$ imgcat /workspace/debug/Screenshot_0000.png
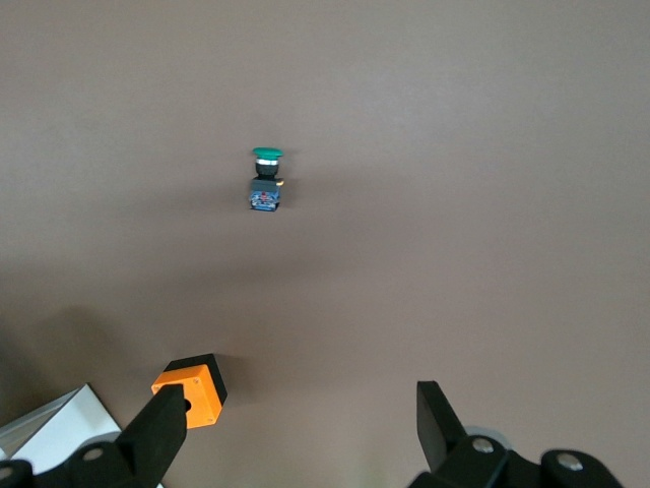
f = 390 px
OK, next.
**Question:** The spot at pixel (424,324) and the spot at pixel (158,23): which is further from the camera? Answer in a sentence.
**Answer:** The spot at pixel (424,324) is further.

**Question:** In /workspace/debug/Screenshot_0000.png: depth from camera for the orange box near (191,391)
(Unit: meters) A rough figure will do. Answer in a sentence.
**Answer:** The depth is 0.54 metres.

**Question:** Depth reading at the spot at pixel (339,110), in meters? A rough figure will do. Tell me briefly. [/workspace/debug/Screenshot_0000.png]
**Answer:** 0.50 metres, roughly.

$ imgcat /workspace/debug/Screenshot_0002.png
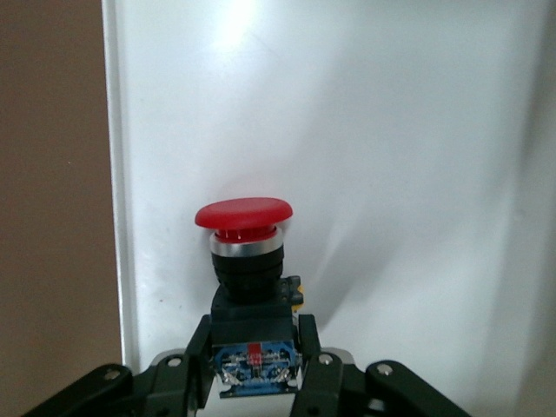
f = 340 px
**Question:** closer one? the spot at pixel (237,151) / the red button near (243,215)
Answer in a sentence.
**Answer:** It's the red button near (243,215).

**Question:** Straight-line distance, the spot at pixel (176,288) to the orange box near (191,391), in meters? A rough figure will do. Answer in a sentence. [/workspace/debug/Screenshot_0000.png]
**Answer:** That's roughly 0.15 metres.

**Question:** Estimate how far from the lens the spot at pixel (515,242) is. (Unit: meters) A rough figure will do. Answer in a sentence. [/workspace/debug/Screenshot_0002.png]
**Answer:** Its depth is about 0.20 metres.

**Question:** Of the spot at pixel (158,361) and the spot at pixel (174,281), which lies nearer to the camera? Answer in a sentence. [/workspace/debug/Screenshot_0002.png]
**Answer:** Pretty sure it's the spot at pixel (158,361).

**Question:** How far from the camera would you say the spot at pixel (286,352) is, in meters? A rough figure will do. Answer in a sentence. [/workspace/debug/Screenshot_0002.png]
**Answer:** It's 0.13 metres away.

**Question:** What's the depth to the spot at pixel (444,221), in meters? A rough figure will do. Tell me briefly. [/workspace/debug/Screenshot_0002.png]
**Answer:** Maybe 0.20 metres.

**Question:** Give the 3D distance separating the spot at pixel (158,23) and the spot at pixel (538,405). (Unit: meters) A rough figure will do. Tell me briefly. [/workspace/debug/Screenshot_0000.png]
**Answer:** 0.75 metres or so.

